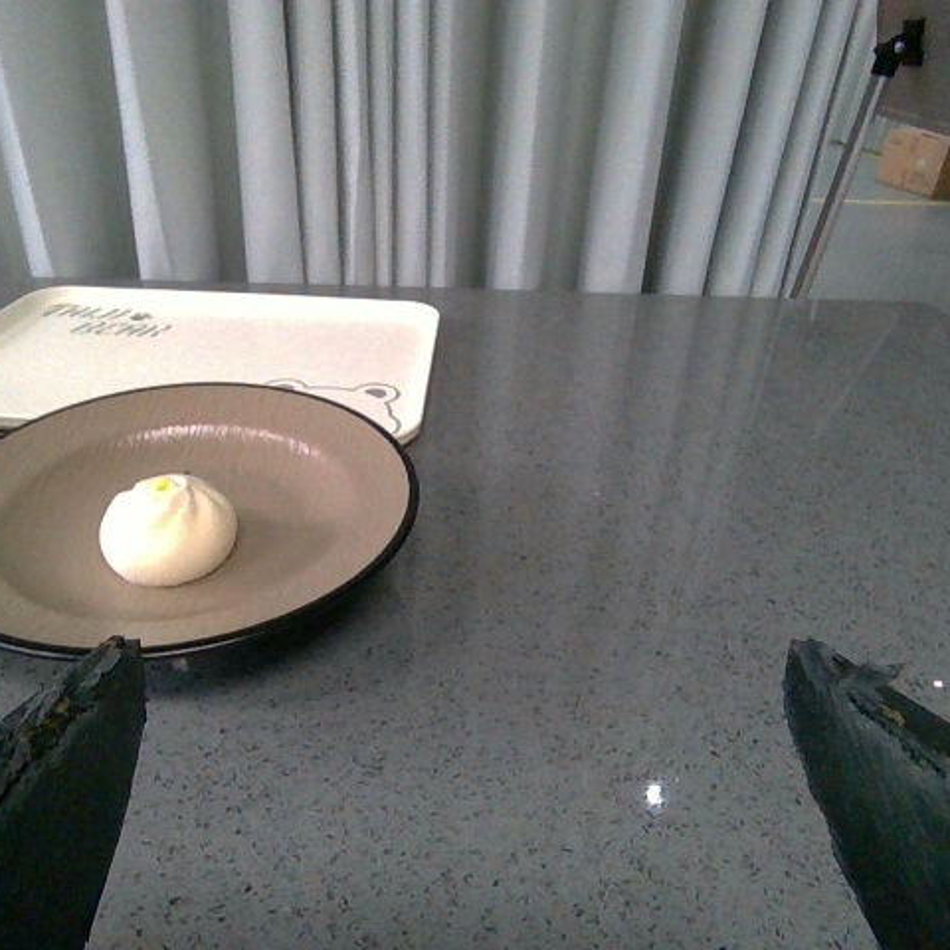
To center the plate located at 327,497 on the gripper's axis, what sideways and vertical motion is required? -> It's 3.7 cm to the left and 13.2 cm down.
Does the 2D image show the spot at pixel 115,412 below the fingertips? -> No.
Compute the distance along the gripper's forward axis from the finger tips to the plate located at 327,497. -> The plate located at 327,497: 25.9 cm.
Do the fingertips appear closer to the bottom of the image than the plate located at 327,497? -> Yes.
